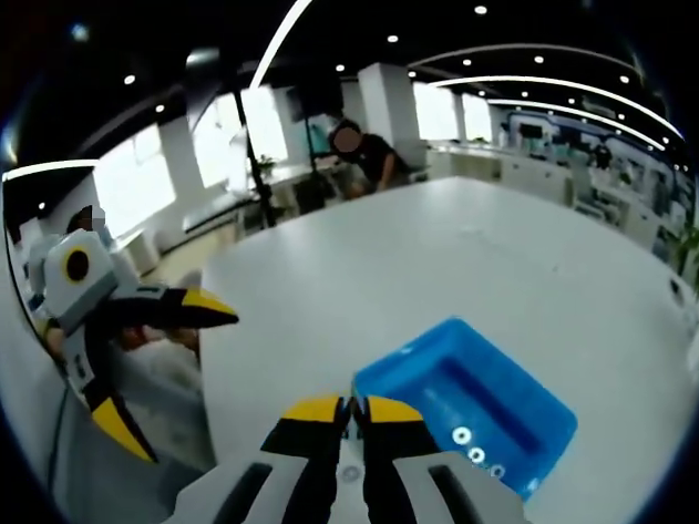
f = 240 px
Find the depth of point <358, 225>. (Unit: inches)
24.1 in from the camera.

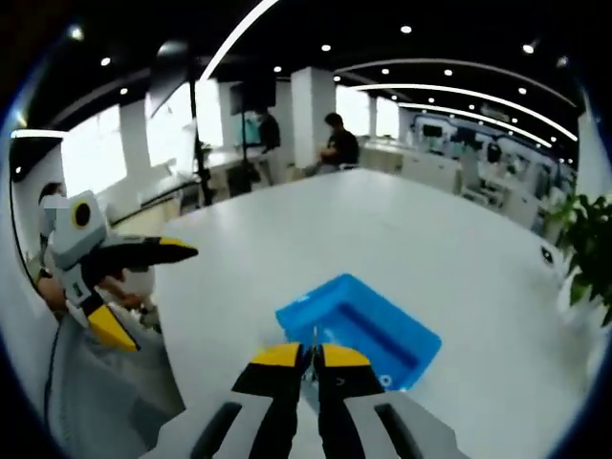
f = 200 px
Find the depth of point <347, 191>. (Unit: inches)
30.5 in from the camera.

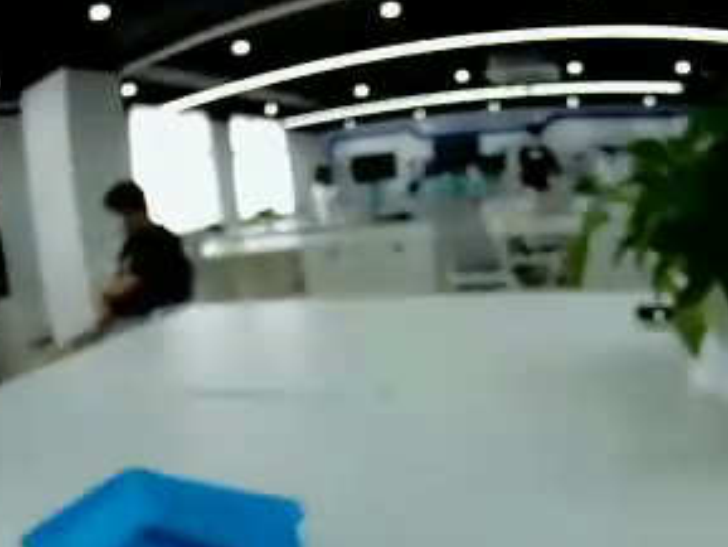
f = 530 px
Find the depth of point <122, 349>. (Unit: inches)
35.5 in from the camera.

